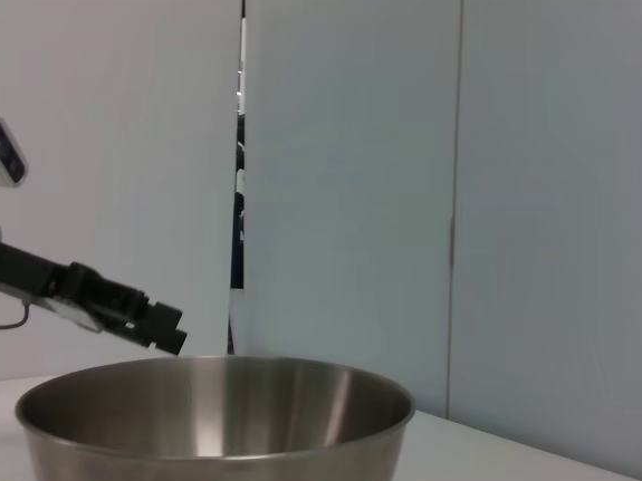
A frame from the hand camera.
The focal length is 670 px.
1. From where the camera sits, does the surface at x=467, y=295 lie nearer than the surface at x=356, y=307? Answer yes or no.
Yes
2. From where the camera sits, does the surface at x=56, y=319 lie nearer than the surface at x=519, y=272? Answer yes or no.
No
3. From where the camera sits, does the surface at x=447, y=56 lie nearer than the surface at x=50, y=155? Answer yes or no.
Yes
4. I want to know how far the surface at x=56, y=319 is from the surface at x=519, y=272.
538 mm
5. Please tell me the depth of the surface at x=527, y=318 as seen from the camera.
612 mm
